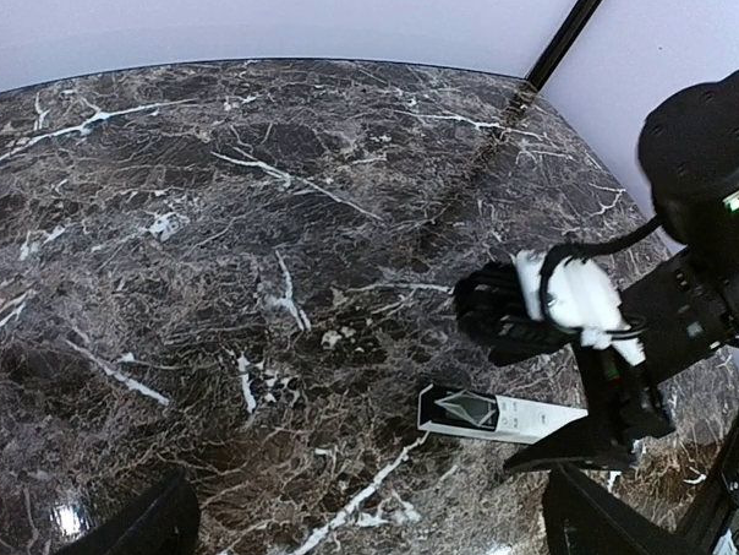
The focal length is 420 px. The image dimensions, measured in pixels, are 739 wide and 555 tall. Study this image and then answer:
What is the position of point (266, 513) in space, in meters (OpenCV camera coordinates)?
(-0.062, 0.143, 0.222)

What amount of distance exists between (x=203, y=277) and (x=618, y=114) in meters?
0.780

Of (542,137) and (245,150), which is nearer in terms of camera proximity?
(245,150)

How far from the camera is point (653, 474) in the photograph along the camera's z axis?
1.079ft

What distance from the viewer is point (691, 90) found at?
12.6 centimetres

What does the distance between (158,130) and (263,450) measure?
30.5 centimetres

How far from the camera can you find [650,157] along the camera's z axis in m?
0.138

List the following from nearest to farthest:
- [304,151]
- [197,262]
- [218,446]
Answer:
[218,446], [197,262], [304,151]

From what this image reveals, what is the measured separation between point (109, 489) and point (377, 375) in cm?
19.9

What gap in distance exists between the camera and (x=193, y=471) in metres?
0.221

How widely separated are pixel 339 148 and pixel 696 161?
1.145ft

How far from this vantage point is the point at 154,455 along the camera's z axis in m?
0.217

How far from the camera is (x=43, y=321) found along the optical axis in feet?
0.751

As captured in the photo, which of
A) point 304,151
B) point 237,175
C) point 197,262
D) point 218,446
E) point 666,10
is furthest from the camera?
point 666,10

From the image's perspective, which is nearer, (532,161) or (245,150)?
(245,150)

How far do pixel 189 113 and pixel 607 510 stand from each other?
0.444m

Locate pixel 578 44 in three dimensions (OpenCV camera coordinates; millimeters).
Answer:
(432, -477, 701)

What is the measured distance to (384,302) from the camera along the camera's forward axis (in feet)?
1.102

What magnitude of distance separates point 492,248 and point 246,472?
0.310m

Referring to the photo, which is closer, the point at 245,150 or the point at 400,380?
the point at 400,380

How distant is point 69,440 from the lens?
0.199m

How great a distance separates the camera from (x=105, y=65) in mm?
393

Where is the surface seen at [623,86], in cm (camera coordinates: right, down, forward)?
(48.8, -36.4, 64.7)
